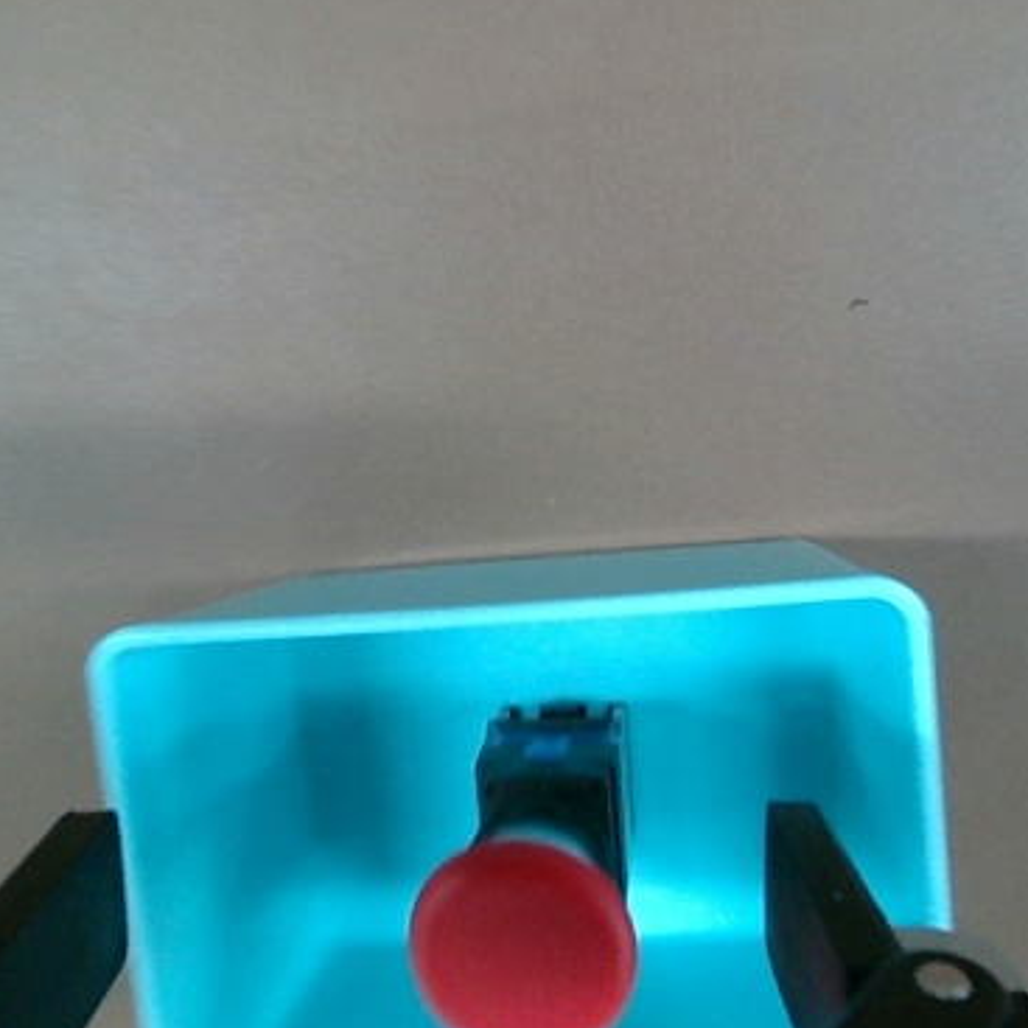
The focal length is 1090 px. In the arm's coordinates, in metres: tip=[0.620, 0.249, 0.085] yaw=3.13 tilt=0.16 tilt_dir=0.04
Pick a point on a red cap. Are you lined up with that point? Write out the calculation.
Red cap: pixel (525, 953)
Spot straight below the gripper: (537, 650)
Gap right in the picture ≈ 0.009 m
Gap up in the picture ≈ -0.027 m
Picture right, in the arm's axes = (cos(yaw), sin(yaw)) = (cos(3.13), sin(3.13)) = (-1.000, 0.012)
Picture up, in the arm's axes = (-sin(yaw), cos(yaw)) = (-0.012, -1.000)
Move = gap right · picture right + gap up · picture up = 0.009 · (-1.000, 0.012) + (-0.027) · (-0.012, -1.000) = (-0.009, 0.027) m
Target = tip + move = (0.620, 0.249) + (-0.009, 0.027) = (0.611, 0.276) m
Length of the move = √((-0.009)² + 0.027²) = 0.028 m
Lined up (within 0.02 m)? 0.028 ≥ 0.02, so no
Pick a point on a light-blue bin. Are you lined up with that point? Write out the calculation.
Light-blue bin: pixel (289, 729)
Spot straight below the gripper: (537, 650)
Gap right in the picture ≈ -0.058 m
Gap up in the picture ≈ -0.019 m
Picture right, in the arm's axes = (cos(yaw), sin(yaw)) = (cos(3.13), sin(3.13)) = (-1.000, 0.012)
Picture up, in the arm's axes = (-sin(yaw), cos(yaw)) = (-0.012, -1.000)
Move = gap right · picture right + gap up · picture up = -0.058 · (-1.000, 0.012) + (-0.019) · (-0.012, -1.000) = (0.058, 0.018) m
Target = tip + move = (0.620, 0.249) + (0.058, 0.018) = (0.678, 0.267) m
Length of the move = √(0.058² + 0.018²) = 0.061 m
Lined up (within 0.02 m)? 0.061 ≥ 0.02, so no
